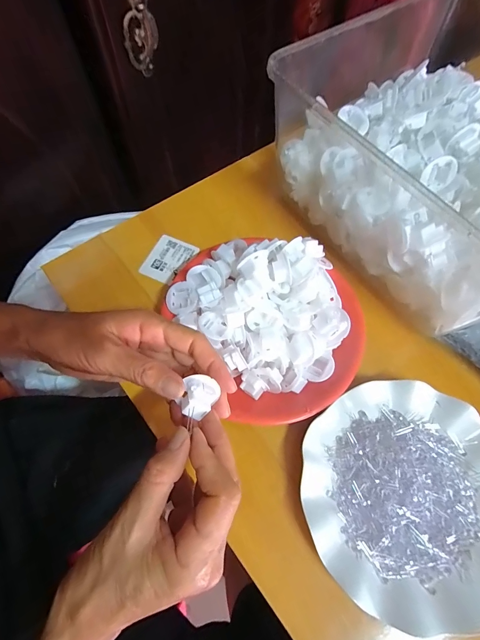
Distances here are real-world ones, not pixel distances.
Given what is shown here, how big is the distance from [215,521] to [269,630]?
11.49 inches

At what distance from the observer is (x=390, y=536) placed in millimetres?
239

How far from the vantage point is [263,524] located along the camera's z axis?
0.254 m

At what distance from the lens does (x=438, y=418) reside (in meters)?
0.285

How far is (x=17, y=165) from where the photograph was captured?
487 millimetres

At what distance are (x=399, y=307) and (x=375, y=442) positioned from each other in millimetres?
151

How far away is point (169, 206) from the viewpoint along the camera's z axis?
41.2 cm

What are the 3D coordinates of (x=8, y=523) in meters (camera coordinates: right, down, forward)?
(-0.219, 0.195, 0.287)

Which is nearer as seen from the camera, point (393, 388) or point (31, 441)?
point (393, 388)

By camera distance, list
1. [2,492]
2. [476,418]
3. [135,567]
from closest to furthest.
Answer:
[135,567] → [476,418] → [2,492]

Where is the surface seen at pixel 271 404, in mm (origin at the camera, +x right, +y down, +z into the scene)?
(29, 79, 285)

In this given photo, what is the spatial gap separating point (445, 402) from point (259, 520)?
0.199 m

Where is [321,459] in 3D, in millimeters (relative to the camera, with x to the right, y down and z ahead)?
(71, 123, 264)

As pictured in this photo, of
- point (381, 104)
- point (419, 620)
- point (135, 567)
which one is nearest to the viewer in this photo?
point (135, 567)

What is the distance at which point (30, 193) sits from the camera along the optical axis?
523 mm

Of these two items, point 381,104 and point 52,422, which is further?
point 52,422

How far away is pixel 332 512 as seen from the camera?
0.250 meters

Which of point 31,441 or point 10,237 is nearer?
point 31,441

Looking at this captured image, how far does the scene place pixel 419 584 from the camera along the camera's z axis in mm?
229

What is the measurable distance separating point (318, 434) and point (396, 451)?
0.066m

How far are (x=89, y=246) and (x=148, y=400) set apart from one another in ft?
0.678

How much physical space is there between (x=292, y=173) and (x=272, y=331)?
186 millimetres

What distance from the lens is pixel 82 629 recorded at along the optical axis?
0.156m
